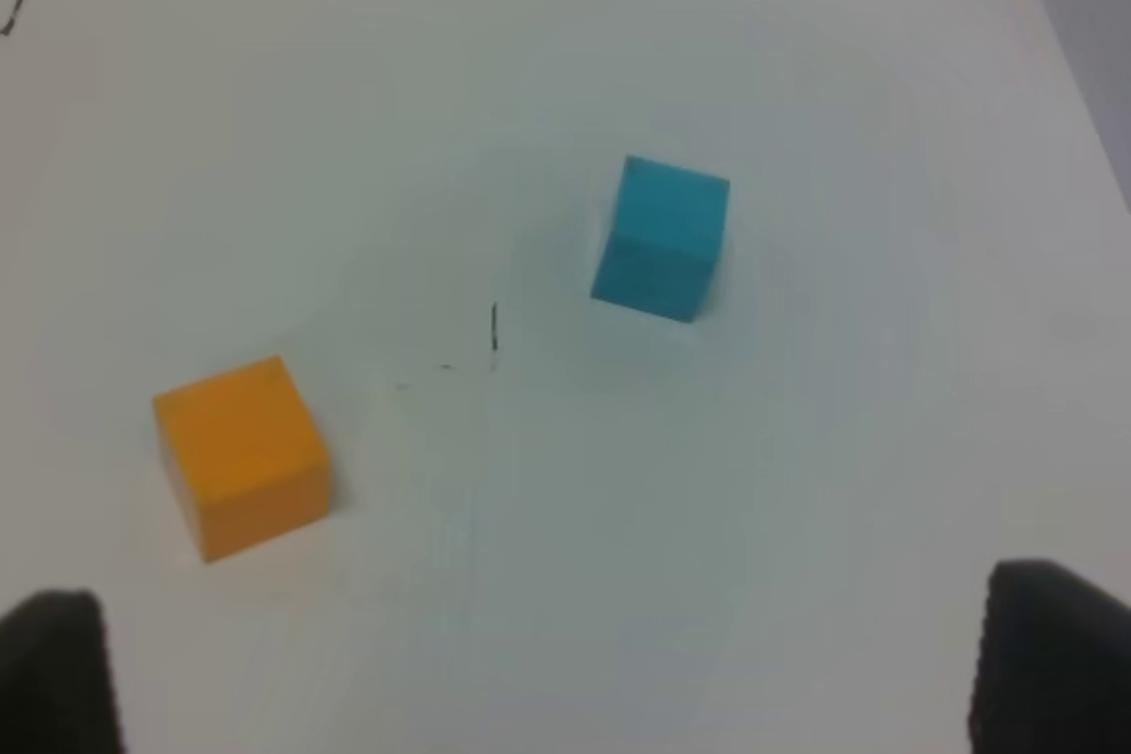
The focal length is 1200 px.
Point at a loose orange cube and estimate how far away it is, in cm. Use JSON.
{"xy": [243, 454], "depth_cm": 35.7}
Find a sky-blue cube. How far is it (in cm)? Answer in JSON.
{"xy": [660, 237], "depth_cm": 43.4}
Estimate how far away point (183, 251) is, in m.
0.46
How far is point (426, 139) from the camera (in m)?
0.51
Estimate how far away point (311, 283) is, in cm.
45.2
